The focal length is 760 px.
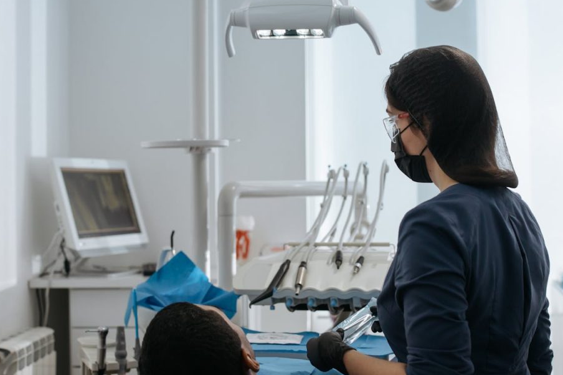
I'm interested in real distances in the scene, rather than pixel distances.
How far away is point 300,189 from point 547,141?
192 cm

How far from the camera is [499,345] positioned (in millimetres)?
1142

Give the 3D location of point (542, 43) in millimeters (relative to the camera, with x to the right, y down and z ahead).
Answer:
(1284, -707, 3774)

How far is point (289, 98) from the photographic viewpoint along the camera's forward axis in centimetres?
374

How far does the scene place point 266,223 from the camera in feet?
12.2

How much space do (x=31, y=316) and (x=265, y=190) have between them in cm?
146

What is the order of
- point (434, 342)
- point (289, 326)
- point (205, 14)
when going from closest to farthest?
point (434, 342) → point (205, 14) → point (289, 326)

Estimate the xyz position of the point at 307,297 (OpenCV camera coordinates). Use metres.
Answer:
(0.06, 0.27, 1.86)

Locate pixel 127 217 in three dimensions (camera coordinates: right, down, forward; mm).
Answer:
(-707, 139, 3483)

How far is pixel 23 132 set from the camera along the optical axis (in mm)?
3150

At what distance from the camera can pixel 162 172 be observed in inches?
145

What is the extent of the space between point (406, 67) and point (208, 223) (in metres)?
1.21

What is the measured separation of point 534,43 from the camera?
12.4 feet

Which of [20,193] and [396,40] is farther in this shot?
[396,40]

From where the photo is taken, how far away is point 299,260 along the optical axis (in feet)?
6.54

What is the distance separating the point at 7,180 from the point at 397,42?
1.97 metres

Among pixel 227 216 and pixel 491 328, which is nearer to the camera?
pixel 491 328

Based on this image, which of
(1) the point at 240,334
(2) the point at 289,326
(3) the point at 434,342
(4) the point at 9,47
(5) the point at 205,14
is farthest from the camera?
(2) the point at 289,326

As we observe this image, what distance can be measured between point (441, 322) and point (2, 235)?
2284 mm

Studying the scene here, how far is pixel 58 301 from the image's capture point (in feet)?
11.3

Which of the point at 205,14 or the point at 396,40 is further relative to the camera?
the point at 396,40

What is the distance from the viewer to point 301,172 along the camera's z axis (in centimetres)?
371

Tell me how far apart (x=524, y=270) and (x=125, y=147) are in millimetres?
2784
